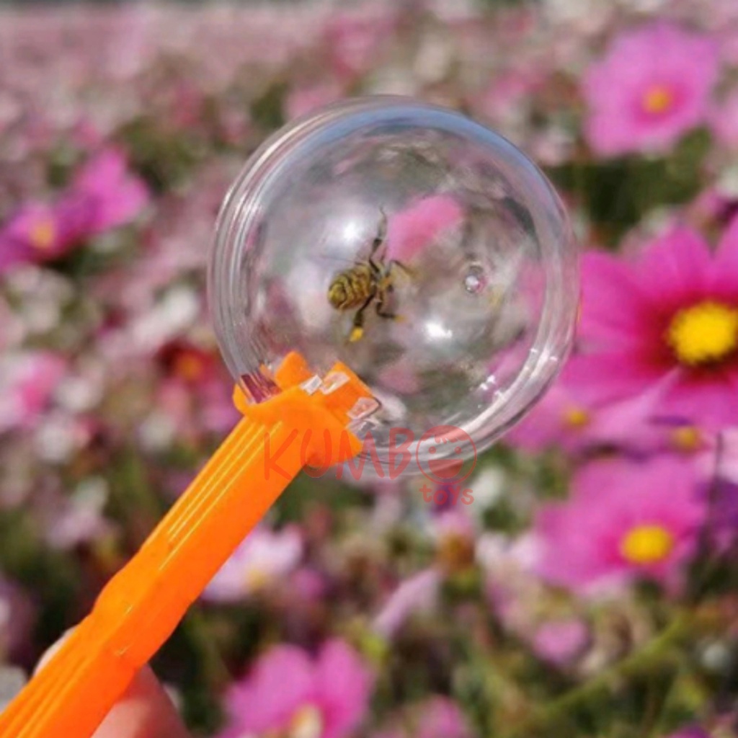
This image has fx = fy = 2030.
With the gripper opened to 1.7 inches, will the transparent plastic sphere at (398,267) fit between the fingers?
No
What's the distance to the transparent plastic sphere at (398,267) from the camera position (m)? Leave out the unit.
0.369
